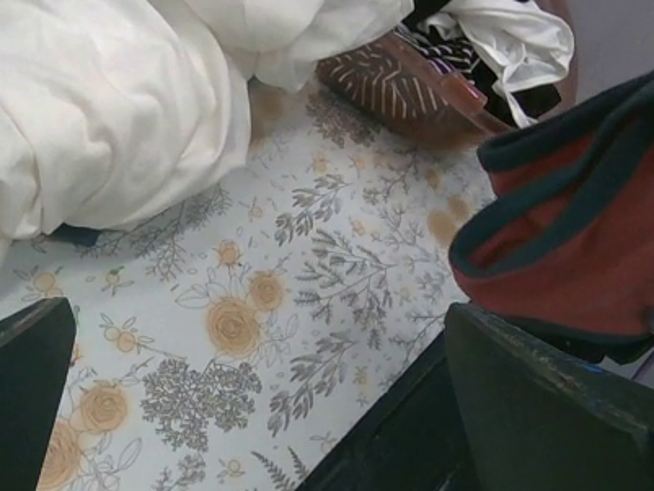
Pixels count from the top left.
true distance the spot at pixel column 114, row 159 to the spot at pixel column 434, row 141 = 35.2 centimeters
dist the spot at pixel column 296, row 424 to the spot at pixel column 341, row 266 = 13.8 centimeters
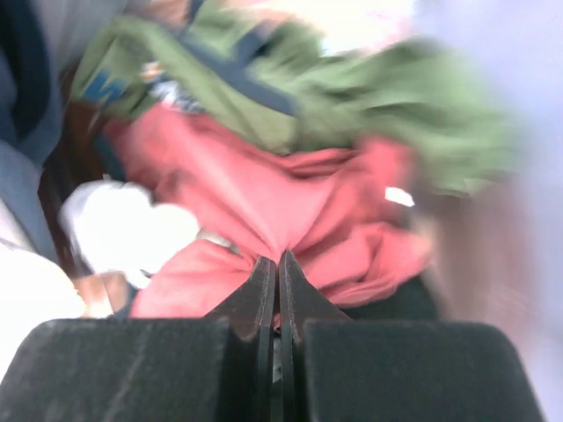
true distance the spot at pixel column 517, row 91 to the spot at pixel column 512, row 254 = 13.6 centimeters
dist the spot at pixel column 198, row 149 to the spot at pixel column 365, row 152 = 12.9 centimeters
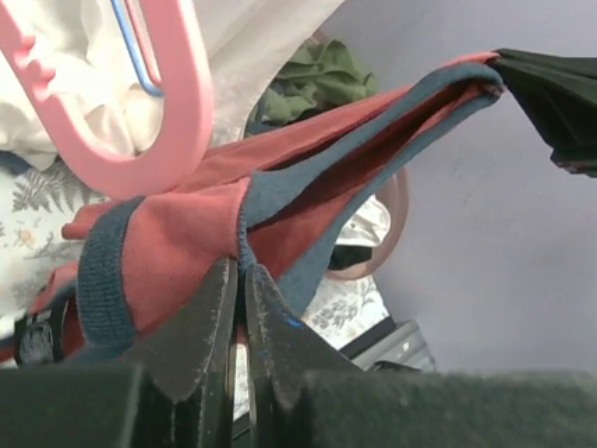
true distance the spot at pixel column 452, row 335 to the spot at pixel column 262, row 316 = 86.3 centimeters
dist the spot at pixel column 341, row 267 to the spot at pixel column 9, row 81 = 43.7 centimeters
